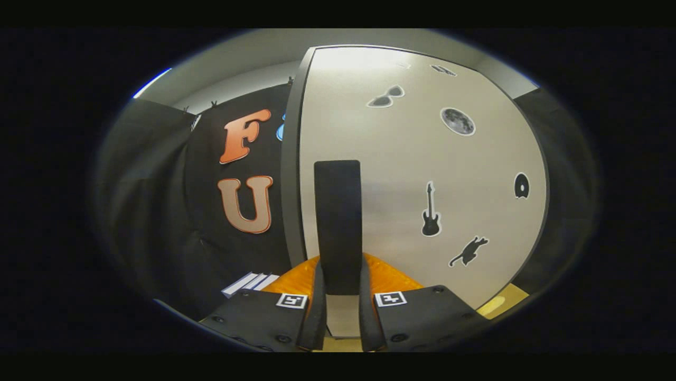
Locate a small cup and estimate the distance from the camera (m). This photo doesn't show any small cup.
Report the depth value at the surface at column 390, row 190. Its depth is about 0.166 metres.
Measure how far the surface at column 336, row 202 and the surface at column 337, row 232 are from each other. Close to 0.024 metres.
